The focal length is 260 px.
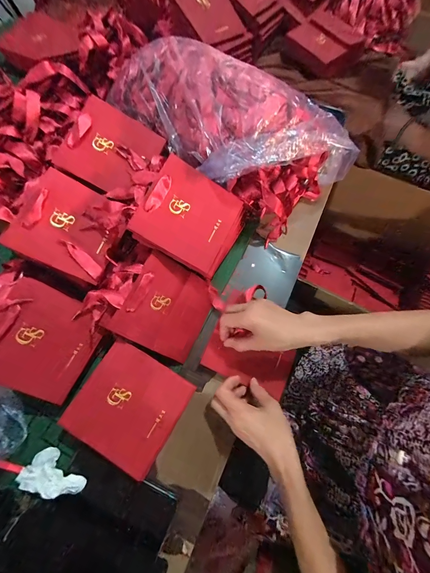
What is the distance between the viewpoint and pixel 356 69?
2.068ft

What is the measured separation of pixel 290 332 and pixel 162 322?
19.5cm

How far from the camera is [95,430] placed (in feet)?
1.198

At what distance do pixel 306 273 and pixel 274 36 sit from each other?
596 mm

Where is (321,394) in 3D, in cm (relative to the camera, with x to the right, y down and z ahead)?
(20.0, 20.3, 49.8)

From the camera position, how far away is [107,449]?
1.189ft

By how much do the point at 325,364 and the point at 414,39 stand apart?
106.1cm

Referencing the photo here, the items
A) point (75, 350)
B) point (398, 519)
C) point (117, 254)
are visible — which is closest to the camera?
point (398, 519)

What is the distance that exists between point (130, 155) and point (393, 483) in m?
0.562

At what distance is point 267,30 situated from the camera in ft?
1.995

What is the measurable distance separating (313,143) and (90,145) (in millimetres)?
370

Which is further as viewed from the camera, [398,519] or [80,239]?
[80,239]

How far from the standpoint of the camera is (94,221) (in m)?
0.424

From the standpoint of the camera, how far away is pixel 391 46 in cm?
66.7

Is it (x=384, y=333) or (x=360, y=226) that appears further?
(x=360, y=226)

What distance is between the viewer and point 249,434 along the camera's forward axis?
0.354 m

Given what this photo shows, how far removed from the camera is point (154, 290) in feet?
1.350

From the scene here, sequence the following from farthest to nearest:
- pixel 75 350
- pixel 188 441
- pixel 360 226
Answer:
1. pixel 360 226
2. pixel 188 441
3. pixel 75 350

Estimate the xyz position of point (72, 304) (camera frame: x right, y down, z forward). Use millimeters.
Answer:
(-223, 28, 411)

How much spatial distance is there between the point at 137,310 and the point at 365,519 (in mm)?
362

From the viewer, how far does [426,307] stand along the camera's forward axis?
0.729m

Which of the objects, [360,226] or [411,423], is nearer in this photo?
[411,423]

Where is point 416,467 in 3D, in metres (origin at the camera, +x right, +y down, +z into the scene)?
(0.193, 0.173, 0.256)
